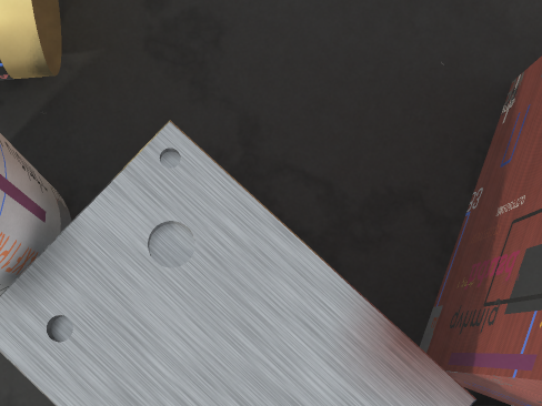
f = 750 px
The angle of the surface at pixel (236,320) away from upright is 90°.
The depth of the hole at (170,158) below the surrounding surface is 0.4 cm.
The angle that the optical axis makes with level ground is 78°.
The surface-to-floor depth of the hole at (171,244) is 0.5 cm.
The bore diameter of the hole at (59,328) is 0.8 cm.
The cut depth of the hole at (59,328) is 0.7 cm.
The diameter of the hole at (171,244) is 1.4 cm.
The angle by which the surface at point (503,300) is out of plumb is 0°.
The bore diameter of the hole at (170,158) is 0.6 cm.
